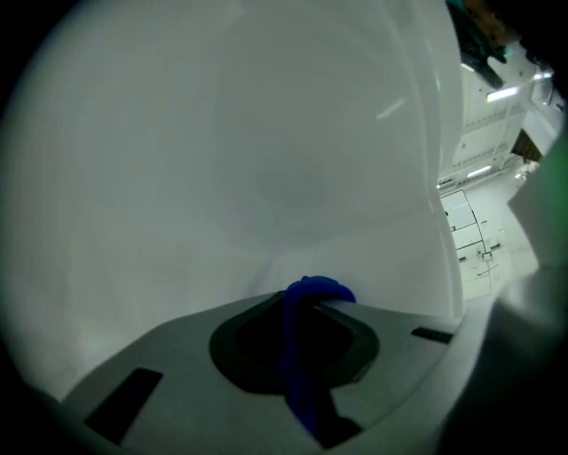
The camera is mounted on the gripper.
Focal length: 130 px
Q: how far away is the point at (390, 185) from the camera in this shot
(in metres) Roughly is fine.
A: Around 0.13 m.
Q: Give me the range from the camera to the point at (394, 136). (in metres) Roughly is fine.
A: Estimated at 0.12 m.
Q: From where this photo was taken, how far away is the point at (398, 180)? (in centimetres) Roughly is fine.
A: That's 12 cm.
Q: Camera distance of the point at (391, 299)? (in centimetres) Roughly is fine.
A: The point at (391, 299) sits about 10 cm away.
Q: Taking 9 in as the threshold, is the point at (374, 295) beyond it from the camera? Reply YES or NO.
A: NO.
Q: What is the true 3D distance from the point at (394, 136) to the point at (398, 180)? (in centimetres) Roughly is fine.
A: Estimated: 6 cm.
